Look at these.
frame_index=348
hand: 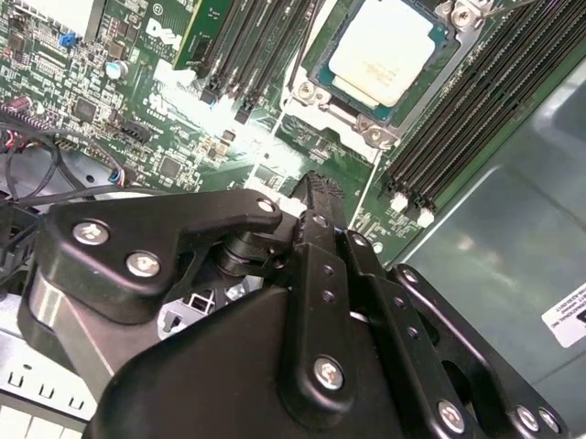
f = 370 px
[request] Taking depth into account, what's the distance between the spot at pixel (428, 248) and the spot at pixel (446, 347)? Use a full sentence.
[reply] The Euclidean distance from the spot at pixel (428, 248) to the spot at pixel (446, 347) measures 0.140 metres.
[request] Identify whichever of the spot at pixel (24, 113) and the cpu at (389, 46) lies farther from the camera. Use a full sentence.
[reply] Of the spot at pixel (24, 113) and the cpu at (389, 46), the one sitting further away is the spot at pixel (24, 113).
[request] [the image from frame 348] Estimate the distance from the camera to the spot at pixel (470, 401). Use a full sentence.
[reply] The z-distance from the camera to the spot at pixel (470, 401) is 0.092 metres.
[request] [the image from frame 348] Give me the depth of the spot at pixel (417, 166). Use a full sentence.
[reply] The image puts the spot at pixel (417, 166) at a depth of 0.216 metres.
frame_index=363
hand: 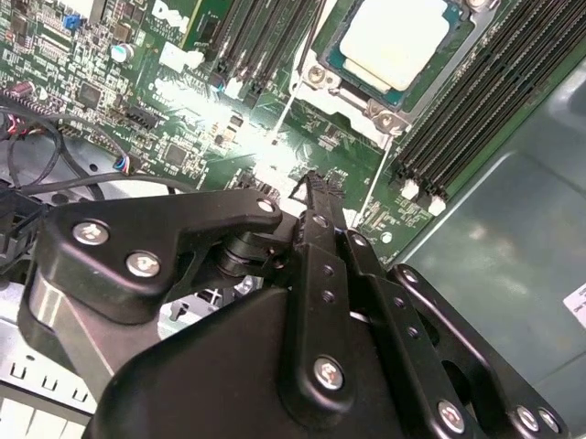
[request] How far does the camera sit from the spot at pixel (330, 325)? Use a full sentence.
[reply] The spot at pixel (330, 325) appears at a camera distance of 0.074 metres.
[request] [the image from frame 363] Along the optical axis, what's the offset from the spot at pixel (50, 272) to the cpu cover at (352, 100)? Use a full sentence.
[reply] The depth gap between the spot at pixel (50, 272) and the farther cpu cover at (352, 100) is 0.131 metres.
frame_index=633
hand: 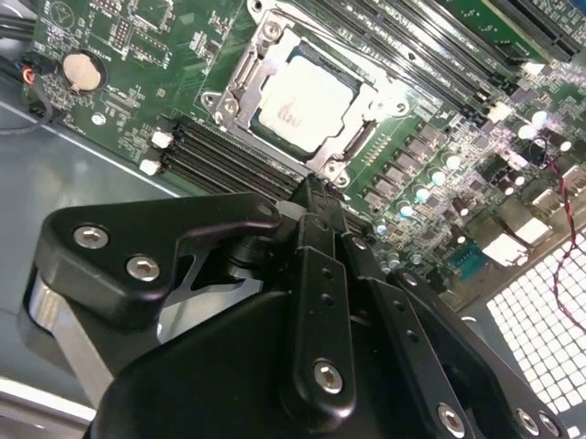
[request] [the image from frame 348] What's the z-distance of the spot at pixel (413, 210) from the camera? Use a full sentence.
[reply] By my estimate, the spot at pixel (413, 210) is 0.217 metres from the camera.
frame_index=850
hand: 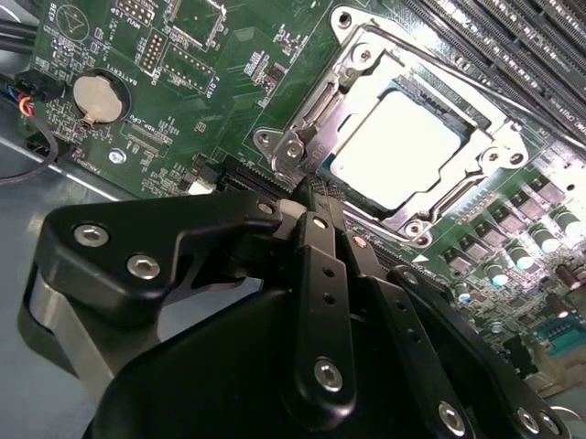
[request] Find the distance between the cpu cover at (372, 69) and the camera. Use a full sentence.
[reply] The distance between the lens and the cpu cover at (372, 69) is 0.134 metres.
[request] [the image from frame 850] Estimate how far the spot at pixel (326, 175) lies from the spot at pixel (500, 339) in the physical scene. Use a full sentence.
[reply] Measured in 3D, the distance from the spot at pixel (500, 339) to the spot at pixel (326, 175) is 0.160 metres.
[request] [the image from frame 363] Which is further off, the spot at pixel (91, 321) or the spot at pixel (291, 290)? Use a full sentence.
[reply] Between the spot at pixel (91, 321) and the spot at pixel (291, 290), the object deeper in the scene is the spot at pixel (291, 290).
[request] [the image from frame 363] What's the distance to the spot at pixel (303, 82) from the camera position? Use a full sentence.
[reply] The camera is separated from the spot at pixel (303, 82) by 0.194 metres.
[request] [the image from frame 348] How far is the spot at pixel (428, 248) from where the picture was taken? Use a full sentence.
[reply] Looking through the camera, the spot at pixel (428, 248) is about 0.233 metres away.
